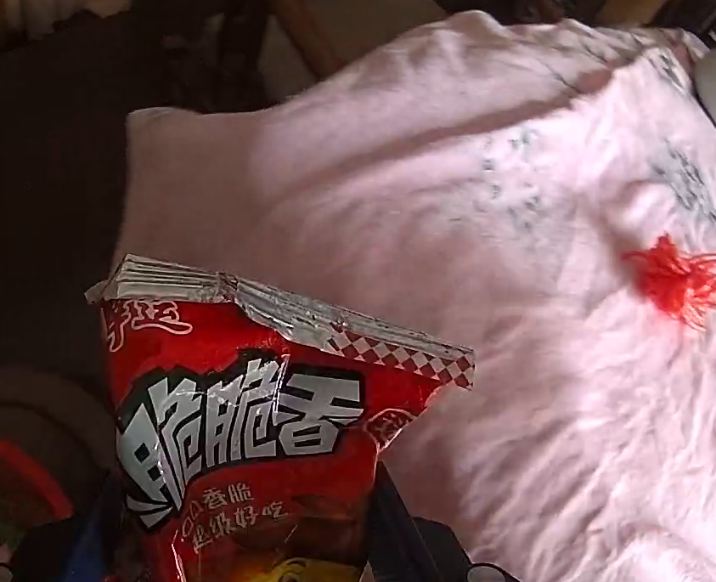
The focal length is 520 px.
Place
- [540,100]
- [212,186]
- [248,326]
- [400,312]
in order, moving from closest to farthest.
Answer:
1. [248,326]
2. [400,312]
3. [212,186]
4. [540,100]

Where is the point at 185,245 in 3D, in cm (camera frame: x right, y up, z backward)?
(-8.4, 2.4, -24.7)

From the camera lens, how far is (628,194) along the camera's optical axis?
34.1cm

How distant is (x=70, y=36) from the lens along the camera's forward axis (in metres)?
1.240

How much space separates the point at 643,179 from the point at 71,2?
1.676m

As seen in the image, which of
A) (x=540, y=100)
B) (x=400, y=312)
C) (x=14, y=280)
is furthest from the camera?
(x=14, y=280)

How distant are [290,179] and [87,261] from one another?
903 millimetres

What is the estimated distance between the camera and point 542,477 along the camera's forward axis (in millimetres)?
209

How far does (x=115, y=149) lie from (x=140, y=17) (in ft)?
1.928

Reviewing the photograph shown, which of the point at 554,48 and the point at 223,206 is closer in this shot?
the point at 223,206

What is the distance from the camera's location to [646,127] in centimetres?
39.8

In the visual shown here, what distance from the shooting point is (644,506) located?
0.239 meters

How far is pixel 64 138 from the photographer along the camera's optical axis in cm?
106.7

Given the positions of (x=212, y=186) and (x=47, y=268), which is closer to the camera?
(x=212, y=186)

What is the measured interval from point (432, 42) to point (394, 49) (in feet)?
0.107

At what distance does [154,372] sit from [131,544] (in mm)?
38

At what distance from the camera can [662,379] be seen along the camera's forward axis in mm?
283

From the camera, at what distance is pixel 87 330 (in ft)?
2.958

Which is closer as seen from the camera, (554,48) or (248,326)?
(248,326)

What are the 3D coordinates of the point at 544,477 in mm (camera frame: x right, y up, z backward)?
(85, -78, -209)

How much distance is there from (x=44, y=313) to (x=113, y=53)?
2.704ft

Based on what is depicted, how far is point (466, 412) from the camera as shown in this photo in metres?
0.203

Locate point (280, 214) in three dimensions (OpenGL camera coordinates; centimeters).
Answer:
(-3.1, 3.2, -21.3)
